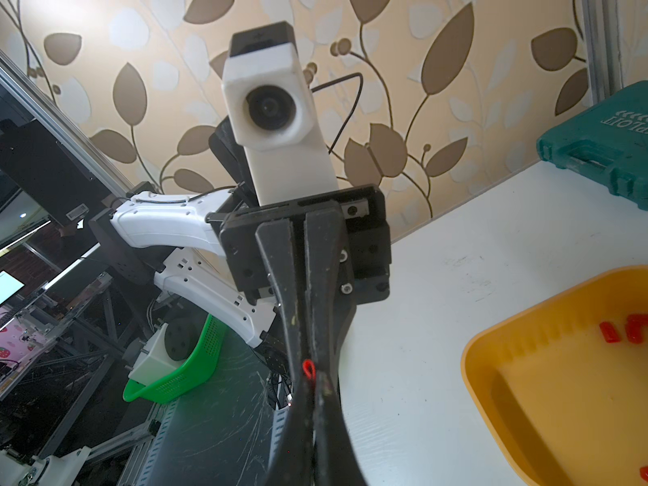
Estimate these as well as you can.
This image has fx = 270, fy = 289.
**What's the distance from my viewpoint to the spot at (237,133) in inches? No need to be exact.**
The depth is 6 inches.

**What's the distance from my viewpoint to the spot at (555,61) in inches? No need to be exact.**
The depth is 23 inches.

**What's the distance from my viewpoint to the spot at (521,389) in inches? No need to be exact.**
The depth is 14 inches.

